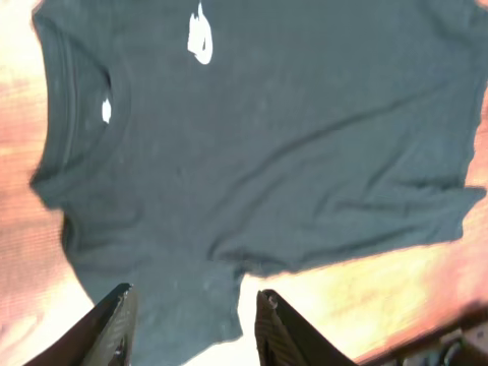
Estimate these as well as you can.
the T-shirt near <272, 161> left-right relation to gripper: Right
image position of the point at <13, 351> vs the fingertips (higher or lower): Lower
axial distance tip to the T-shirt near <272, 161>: 0.268 metres
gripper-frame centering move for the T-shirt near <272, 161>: Right by 0.082 metres, then down by 0.066 metres
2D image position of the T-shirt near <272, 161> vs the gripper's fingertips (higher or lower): Higher
